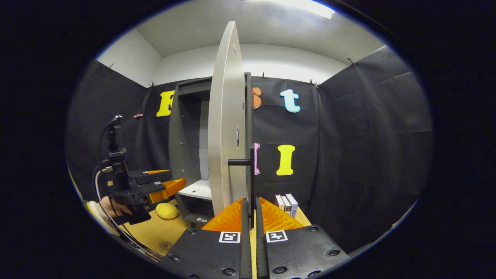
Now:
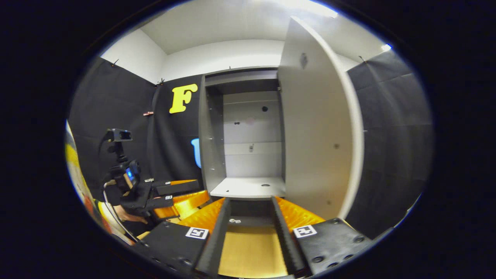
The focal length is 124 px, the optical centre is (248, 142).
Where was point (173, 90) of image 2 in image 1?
[161, 94]
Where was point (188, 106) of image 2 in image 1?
[173, 110]
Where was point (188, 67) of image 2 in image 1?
[179, 71]
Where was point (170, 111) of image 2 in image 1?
[157, 114]
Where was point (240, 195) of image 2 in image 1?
[204, 196]
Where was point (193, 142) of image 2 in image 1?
hidden
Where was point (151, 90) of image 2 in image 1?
[142, 94]
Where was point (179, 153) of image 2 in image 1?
[162, 154]
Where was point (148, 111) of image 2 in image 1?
[137, 113]
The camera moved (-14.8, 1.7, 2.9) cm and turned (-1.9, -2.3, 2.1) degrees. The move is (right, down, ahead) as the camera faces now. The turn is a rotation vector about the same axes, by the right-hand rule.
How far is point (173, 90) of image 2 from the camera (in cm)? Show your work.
Same point in image 1: (161, 94)
Lens distortion: too large to triangulate
Depth ≈ 99.7 cm
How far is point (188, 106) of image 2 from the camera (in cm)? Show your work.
Same point in image 1: (173, 110)
Lens distortion: too large to triangulate
Depth ≈ 98.6 cm
